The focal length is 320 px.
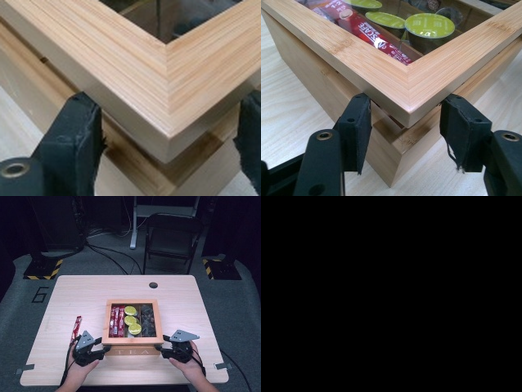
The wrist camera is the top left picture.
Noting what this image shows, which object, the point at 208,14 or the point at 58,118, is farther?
the point at 208,14

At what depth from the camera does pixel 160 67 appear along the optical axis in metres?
0.08

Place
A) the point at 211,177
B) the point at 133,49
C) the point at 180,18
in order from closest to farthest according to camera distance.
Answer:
the point at 133,49, the point at 211,177, the point at 180,18

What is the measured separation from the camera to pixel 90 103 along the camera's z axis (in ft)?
0.29

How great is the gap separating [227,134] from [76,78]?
0.160 ft

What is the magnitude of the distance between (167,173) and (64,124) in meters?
0.03

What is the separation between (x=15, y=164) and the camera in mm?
66

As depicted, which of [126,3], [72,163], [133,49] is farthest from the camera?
[126,3]

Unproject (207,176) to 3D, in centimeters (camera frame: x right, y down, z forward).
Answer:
(2.6, 2.7, 10.9)

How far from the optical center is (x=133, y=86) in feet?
0.26

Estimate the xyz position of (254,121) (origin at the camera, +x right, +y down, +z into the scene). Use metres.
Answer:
(0.033, 0.006, 0.083)

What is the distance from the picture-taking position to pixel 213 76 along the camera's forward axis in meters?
0.08

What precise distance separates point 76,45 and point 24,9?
2.4cm

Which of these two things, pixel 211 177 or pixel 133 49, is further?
pixel 211 177

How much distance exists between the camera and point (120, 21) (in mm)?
96

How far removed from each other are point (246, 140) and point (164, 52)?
0.03m

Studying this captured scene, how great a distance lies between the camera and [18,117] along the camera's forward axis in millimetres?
216

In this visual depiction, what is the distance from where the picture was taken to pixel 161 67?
0.08 metres

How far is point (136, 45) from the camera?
90 millimetres

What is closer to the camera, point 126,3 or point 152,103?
point 152,103

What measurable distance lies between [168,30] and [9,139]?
0.12m

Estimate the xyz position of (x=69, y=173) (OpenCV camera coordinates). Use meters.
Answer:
(-0.013, 0.016, 0.069)
